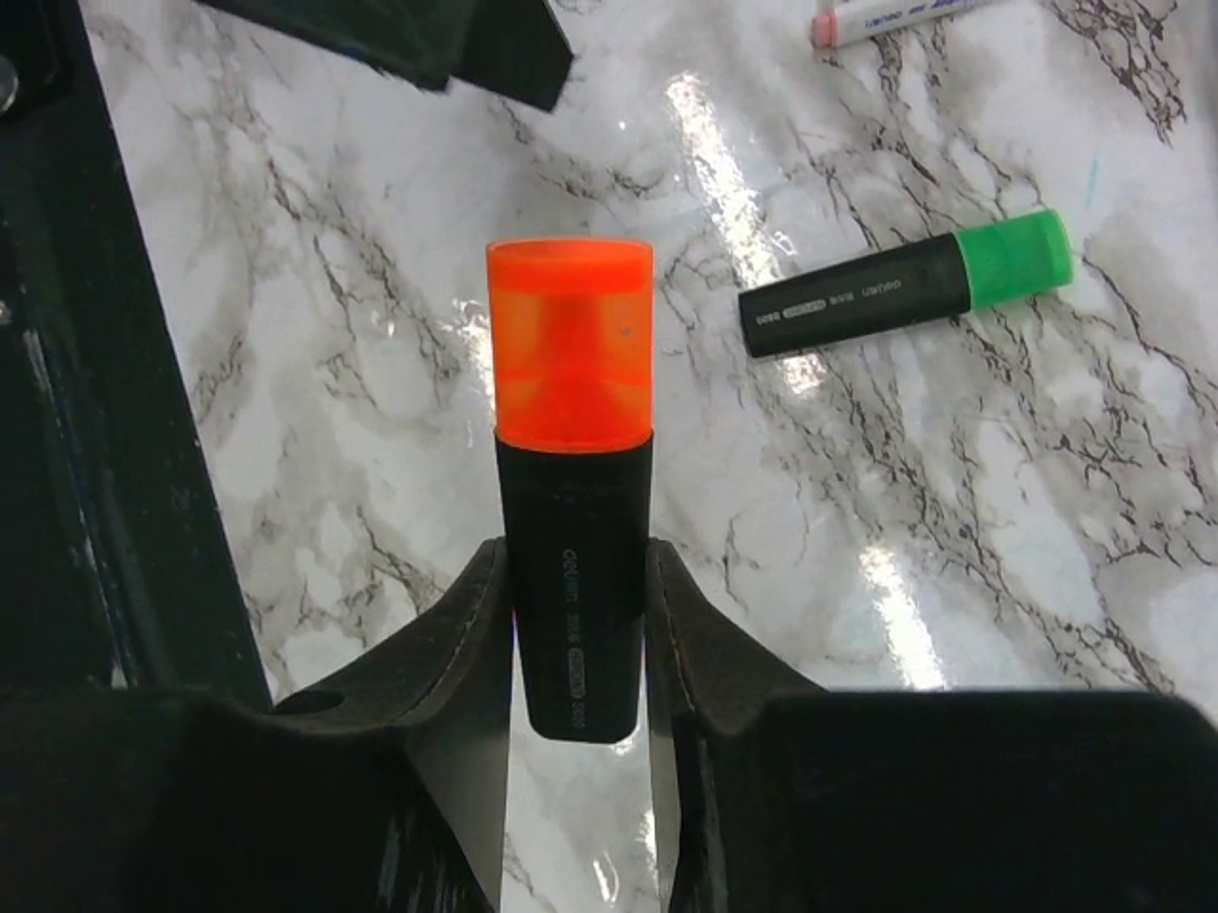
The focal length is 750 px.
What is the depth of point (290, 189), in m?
0.308
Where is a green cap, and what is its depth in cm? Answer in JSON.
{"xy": [1017, 257], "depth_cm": 23.8}
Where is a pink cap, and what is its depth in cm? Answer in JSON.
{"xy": [830, 37], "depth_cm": 26.3}
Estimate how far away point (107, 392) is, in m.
0.319
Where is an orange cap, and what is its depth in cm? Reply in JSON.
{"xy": [573, 295], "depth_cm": 11.1}
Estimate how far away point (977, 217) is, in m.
0.256
